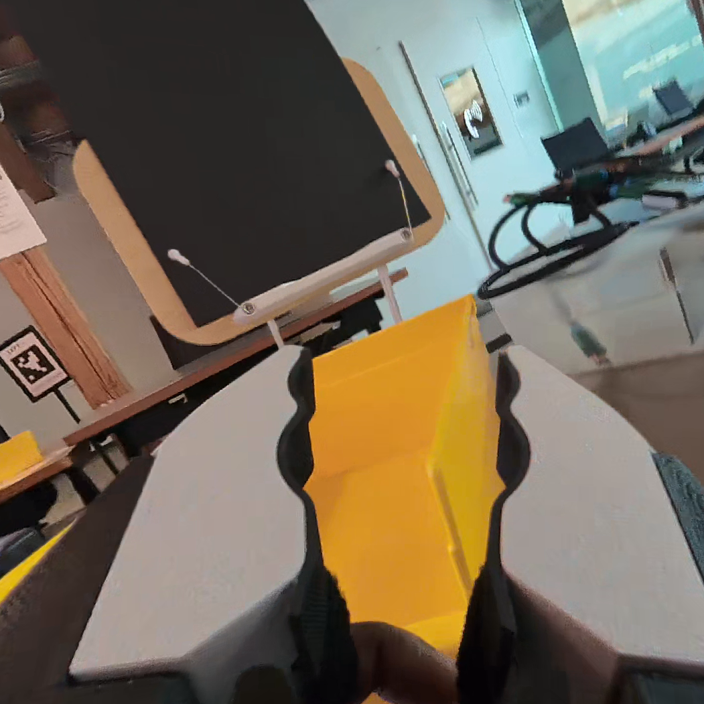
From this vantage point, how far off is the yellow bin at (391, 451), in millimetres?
Around 446 mm.
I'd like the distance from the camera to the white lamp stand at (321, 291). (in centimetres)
I'd estimate 58.2 cm.
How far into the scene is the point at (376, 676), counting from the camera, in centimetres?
Estimated at 13.8 cm.
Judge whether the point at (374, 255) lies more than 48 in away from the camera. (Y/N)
N
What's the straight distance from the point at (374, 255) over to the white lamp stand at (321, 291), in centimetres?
Around 6.9 cm, point to point.
